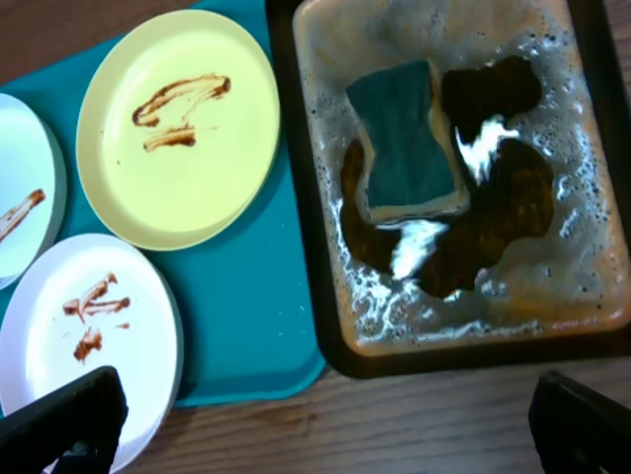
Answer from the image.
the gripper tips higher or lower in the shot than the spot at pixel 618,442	Higher.
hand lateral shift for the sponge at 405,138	Right 0.048m.
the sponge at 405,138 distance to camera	0.258m.
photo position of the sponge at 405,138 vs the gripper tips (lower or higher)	Higher.
